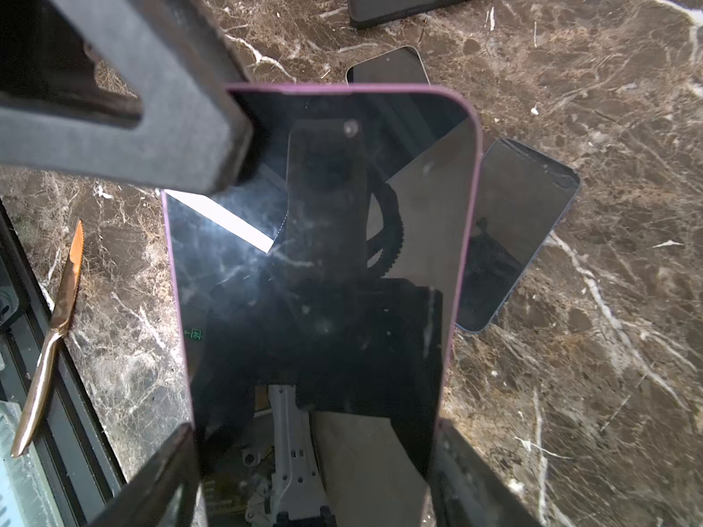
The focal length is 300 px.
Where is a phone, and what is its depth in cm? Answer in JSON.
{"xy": [316, 259], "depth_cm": 7.4}
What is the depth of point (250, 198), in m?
0.07
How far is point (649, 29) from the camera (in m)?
0.26
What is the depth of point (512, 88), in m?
0.27
